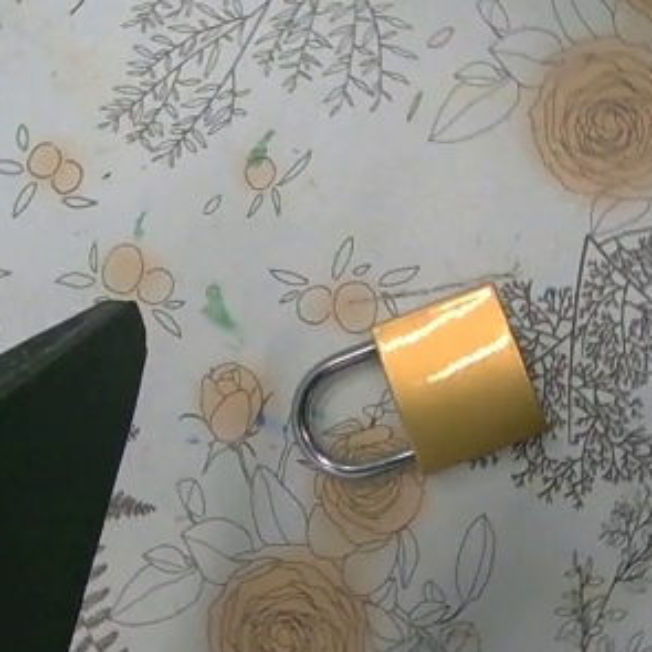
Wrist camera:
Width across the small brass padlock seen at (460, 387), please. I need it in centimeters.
about 3.6 centimeters
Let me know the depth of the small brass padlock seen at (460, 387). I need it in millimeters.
about 196 millimeters
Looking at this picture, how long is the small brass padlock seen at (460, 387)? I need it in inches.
about 2.3 inches
